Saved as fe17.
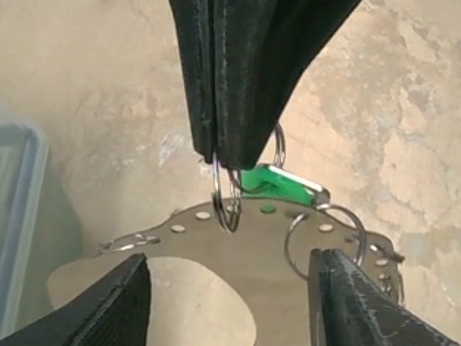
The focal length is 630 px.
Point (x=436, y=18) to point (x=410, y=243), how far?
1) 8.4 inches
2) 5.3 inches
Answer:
1) 8.4 inches
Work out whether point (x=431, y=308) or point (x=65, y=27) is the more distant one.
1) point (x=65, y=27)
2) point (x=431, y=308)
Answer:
1) point (x=65, y=27)
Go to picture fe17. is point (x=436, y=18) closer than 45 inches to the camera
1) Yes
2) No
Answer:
1) Yes
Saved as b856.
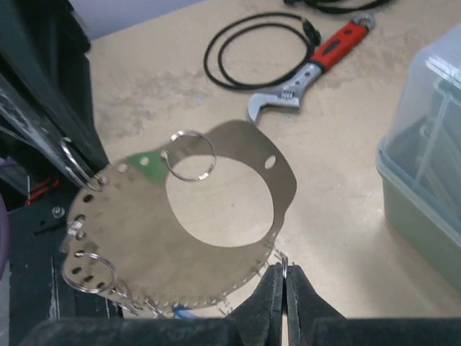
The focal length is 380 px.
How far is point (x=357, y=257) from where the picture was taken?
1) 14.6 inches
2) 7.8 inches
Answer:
1) 14.6 inches
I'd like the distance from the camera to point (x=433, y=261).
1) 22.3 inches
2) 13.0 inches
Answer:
2) 13.0 inches
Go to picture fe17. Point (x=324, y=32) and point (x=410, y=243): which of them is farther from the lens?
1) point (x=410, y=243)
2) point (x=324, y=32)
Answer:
1) point (x=410, y=243)
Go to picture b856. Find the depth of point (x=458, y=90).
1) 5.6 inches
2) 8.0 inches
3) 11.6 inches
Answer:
2) 8.0 inches
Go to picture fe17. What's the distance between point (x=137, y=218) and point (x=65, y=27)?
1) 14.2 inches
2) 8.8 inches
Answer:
2) 8.8 inches
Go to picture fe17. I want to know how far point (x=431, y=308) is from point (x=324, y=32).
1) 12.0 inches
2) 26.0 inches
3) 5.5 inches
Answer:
1) 12.0 inches
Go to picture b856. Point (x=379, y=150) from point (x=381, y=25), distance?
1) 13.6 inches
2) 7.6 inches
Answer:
1) 13.6 inches
